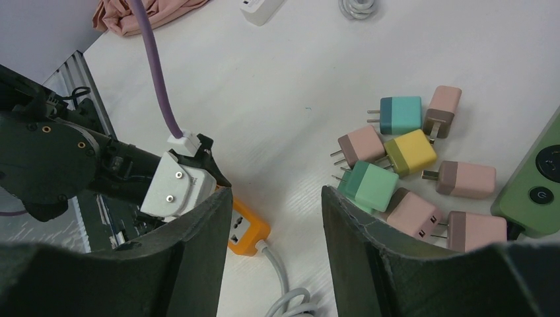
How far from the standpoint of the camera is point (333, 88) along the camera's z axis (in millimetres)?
409

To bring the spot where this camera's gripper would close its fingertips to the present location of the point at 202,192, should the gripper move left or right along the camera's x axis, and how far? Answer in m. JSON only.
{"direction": "left", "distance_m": 0.060}

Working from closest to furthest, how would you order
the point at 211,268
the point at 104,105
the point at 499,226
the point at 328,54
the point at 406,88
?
the point at 211,268 → the point at 499,226 → the point at 406,88 → the point at 328,54 → the point at 104,105

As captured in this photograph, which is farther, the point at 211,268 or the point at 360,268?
the point at 211,268

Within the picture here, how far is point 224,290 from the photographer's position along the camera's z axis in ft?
1.22

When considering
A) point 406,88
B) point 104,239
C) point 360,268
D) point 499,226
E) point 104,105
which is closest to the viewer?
point 360,268

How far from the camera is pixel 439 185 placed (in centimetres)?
28.8

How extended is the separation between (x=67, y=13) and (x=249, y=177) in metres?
0.68

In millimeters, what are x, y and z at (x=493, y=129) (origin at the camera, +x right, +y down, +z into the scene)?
(237, -33, 312)

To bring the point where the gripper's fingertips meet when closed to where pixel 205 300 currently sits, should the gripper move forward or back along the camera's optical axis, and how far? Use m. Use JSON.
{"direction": "back", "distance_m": 0.053}

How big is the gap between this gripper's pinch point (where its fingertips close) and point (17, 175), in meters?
0.17

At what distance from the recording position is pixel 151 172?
0.29 m

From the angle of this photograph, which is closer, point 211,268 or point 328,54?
point 211,268

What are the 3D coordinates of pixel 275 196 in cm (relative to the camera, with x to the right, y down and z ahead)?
(-0.5, 5.0, 38.8)

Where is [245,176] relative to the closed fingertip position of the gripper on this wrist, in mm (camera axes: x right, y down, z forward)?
(-47, 7, 268)

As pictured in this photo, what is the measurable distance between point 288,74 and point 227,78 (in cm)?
11.6

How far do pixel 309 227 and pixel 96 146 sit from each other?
244 millimetres

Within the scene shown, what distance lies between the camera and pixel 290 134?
16.18 inches

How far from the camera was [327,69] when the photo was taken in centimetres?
42.5

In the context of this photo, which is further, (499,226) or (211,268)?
(499,226)

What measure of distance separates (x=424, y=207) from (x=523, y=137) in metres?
0.14

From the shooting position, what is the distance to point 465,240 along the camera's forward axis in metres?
0.27

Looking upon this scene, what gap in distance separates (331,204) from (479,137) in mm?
284

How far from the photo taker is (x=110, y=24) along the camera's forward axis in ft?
2.20

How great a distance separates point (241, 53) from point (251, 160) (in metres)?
0.21

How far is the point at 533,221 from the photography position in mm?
250

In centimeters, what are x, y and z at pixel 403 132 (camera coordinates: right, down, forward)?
(14.8, -3.2, 33.8)
